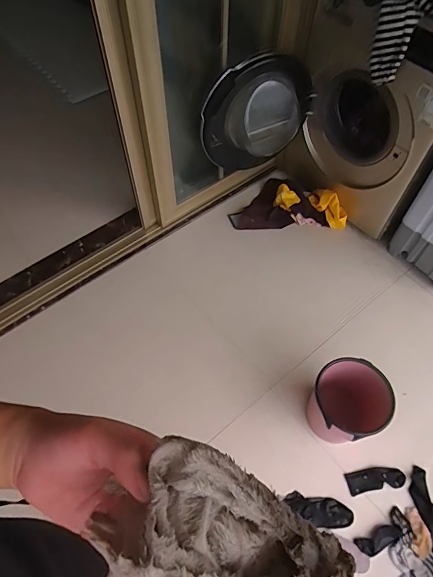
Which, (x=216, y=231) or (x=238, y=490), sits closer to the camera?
(x=238, y=490)

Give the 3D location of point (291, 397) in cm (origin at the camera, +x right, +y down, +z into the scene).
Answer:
(25.9, 37.9, 134.0)

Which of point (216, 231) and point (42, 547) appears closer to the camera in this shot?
point (42, 547)

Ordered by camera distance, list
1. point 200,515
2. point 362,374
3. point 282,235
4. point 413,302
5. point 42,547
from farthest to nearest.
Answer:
point 282,235 → point 413,302 → point 362,374 → point 42,547 → point 200,515

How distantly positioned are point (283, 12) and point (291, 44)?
0.334 feet

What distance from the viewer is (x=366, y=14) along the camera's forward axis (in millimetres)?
1167

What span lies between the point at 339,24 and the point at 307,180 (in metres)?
0.68

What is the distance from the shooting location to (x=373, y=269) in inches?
62.72

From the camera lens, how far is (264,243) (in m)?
1.69

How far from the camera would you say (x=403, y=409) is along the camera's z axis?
1.31 meters

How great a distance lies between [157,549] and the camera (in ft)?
0.63

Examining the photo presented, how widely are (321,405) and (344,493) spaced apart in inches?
12.48

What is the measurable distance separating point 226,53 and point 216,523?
4.880ft

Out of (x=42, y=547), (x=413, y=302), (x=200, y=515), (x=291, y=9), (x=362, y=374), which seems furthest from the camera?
(x=413, y=302)

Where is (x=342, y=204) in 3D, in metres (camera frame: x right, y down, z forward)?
(0.529, -0.350, 1.620)

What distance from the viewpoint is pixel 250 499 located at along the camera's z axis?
0.682ft

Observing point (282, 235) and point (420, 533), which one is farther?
point (282, 235)

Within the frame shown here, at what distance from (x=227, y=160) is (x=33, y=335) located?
1.01 m

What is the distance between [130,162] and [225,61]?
510 mm

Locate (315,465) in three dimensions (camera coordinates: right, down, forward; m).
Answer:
(0.316, 0.566, 1.241)

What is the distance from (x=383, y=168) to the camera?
4.638 ft

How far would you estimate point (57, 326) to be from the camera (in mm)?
1502

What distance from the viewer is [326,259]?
1633 millimetres
